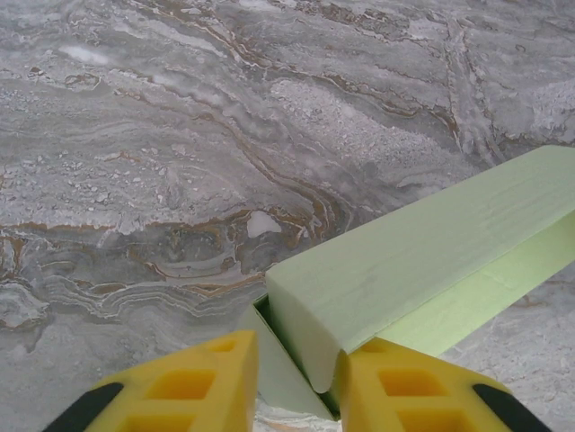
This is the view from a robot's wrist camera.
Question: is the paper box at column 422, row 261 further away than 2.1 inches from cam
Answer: Yes.

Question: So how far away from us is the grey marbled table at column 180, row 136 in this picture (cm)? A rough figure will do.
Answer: 24 centimetres.

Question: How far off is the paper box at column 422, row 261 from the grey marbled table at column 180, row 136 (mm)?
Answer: 196 millimetres.

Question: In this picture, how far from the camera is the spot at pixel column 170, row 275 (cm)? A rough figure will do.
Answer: 20 centimetres.

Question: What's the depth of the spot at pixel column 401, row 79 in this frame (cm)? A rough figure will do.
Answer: 32 centimetres.

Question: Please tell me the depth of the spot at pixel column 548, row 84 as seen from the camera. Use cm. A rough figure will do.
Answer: 37 centimetres.

